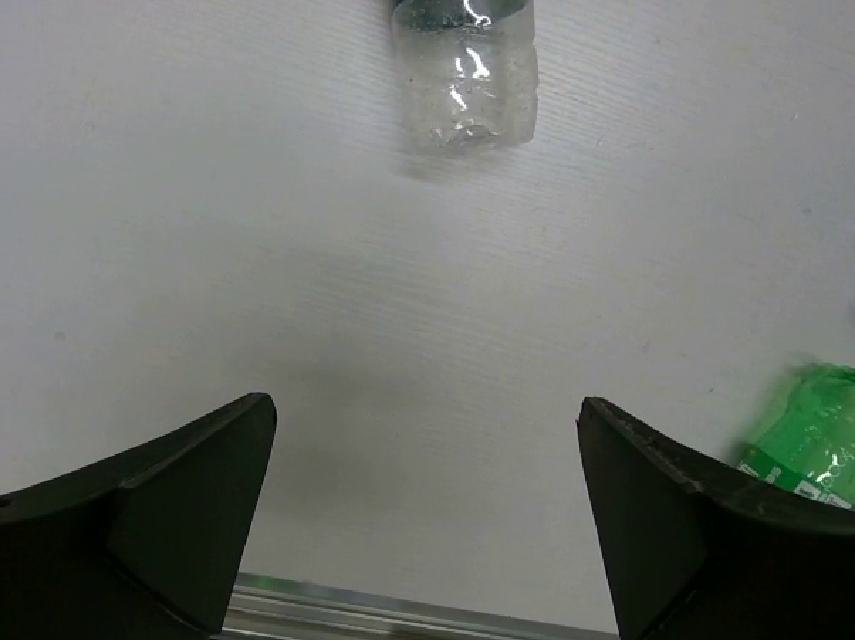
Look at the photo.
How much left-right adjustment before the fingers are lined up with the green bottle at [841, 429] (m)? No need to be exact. 0.23 to the right
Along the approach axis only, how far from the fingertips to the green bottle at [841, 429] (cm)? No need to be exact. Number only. 8
